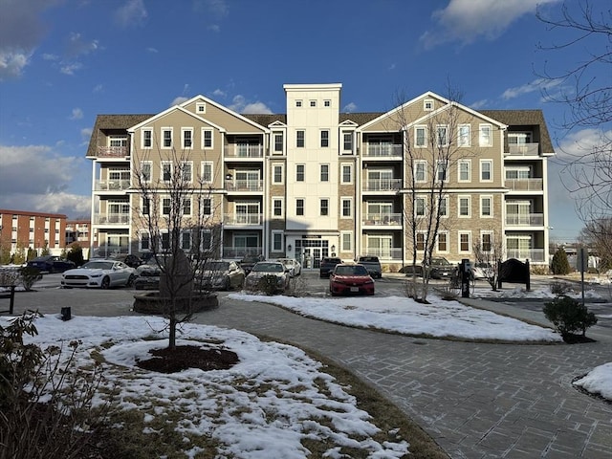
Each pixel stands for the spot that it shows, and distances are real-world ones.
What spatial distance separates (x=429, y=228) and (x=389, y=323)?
5460mm

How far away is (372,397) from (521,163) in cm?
4500

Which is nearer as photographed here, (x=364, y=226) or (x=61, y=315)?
(x=61, y=315)

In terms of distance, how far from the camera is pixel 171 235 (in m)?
6.78

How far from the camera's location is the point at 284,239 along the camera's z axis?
4156 centimetres

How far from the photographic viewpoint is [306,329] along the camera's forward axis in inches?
404

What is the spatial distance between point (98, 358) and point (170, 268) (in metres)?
1.80

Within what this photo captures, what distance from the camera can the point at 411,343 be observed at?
8828 millimetres

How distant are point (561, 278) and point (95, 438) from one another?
1556 inches

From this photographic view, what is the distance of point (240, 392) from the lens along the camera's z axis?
5.23 meters

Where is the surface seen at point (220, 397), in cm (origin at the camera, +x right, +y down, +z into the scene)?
(-104, 203, 502)

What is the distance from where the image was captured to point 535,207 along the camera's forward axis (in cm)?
4269

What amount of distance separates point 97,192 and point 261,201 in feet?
56.8

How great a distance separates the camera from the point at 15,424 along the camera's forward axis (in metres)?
2.17

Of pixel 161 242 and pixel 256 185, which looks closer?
pixel 161 242

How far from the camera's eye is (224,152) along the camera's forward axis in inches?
1670

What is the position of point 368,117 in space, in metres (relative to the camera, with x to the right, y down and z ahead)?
(7.11, -12.75, 47.00)

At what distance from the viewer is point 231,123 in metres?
43.2

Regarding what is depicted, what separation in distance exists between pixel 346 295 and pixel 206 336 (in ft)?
34.0

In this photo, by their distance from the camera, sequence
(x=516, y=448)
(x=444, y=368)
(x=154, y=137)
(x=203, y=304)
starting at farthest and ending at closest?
(x=154, y=137) → (x=203, y=304) → (x=444, y=368) → (x=516, y=448)

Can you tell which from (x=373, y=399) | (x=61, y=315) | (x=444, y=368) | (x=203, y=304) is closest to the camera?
(x=373, y=399)

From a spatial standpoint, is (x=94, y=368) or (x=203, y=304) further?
(x=203, y=304)

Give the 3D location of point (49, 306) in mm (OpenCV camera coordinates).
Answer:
(-7991, 2396, 12891)
